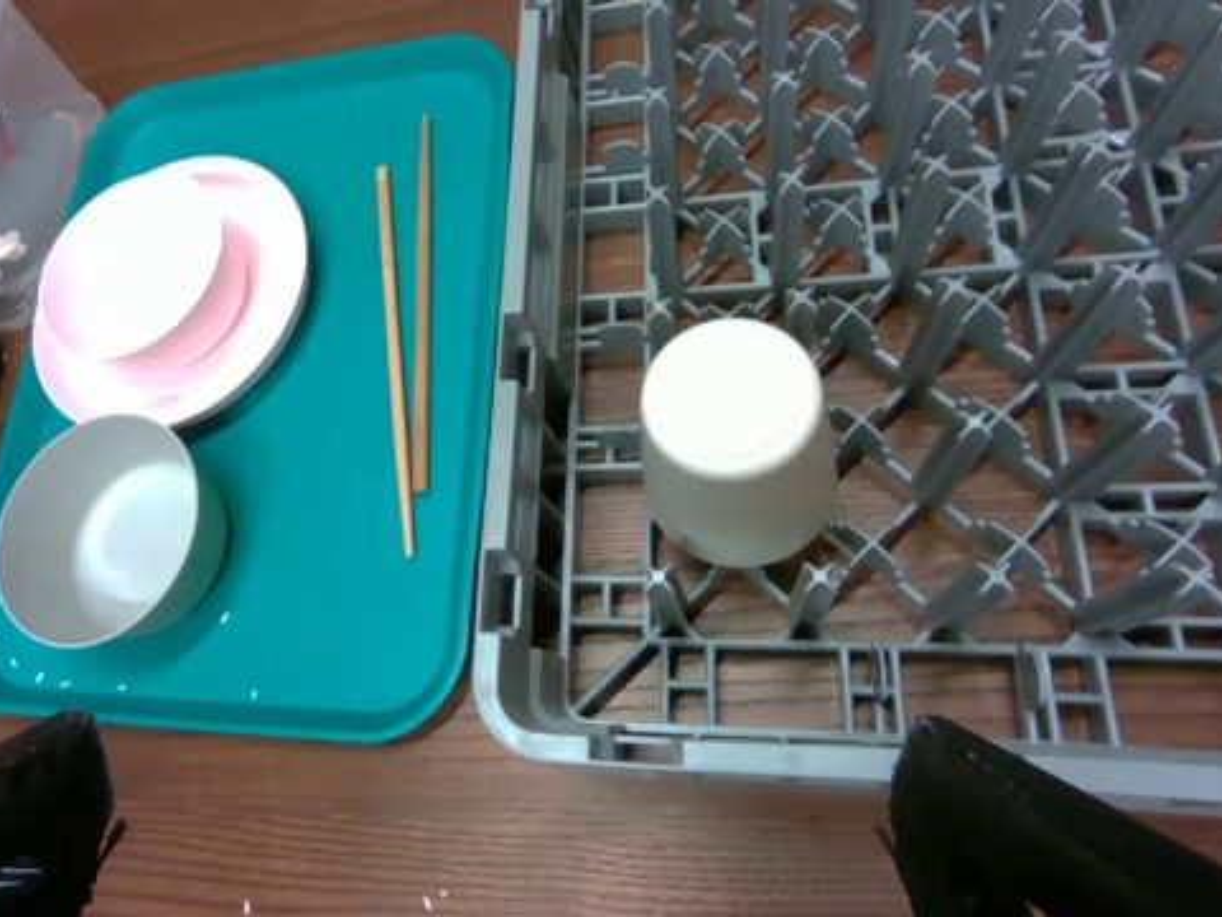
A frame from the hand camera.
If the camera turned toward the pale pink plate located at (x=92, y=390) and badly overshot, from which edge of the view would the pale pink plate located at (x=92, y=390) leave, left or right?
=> right
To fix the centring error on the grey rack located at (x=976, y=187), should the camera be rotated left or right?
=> right
